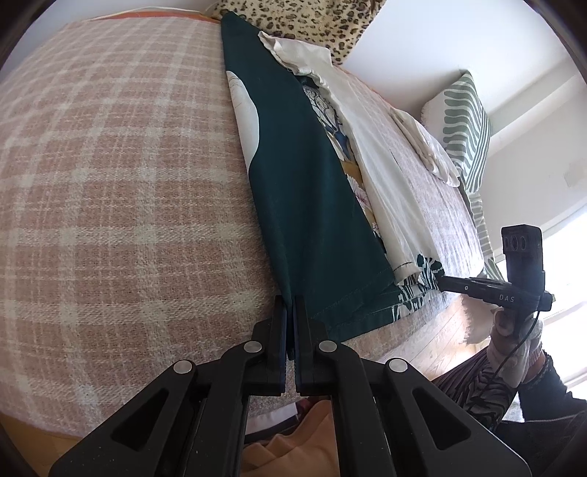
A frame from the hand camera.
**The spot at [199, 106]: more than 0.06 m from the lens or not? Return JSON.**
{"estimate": true}

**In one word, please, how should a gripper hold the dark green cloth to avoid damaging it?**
Gently

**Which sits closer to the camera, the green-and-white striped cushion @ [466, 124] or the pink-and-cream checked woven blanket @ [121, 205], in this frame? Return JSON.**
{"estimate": "pink-and-cream checked woven blanket"}

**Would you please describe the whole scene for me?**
A dark green cloth is laid lengthwise over a pink-and-cream checked woven cover, with white and patterned fabric beside it. Black gripper fingers reach in from the bottom of the view, and a gloved hand holding a black device is at the right. A striped cushion and a spotted, leopard-like fabric can be seen farther back.

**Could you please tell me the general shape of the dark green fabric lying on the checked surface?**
A long, narrow strip

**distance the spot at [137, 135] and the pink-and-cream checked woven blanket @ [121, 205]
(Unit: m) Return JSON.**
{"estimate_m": 0.056}

